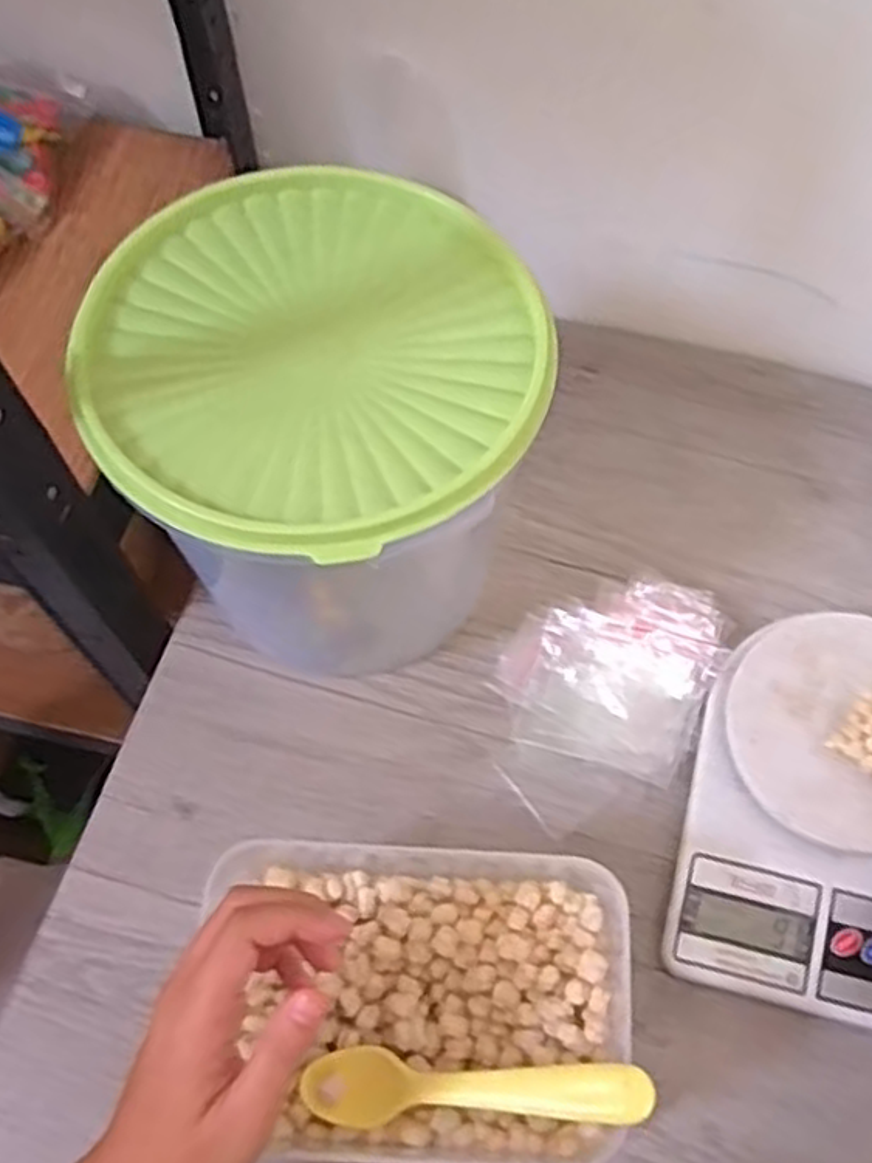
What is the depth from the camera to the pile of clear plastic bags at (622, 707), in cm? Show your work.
Edges: (574, 599), (574, 832)
Actual size parallel to the image plane: about 12.8 cm
Size in the image = 832 - 599 = 233 px
Focal length: about 970 px
Distance = focal length * actual size / size in the image = 970 * 12.8 / 233 = 53.3 cm
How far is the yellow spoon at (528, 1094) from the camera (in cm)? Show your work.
Edges: (296, 1087), (654, 1087)
Actual size parallel to the image plane: about 15.0 cm
Size in the image = 654 - 296 = 358 px
Distance = focal length * actual size / size in the image = 970 * 15.0 / 358 = 40.6 cm
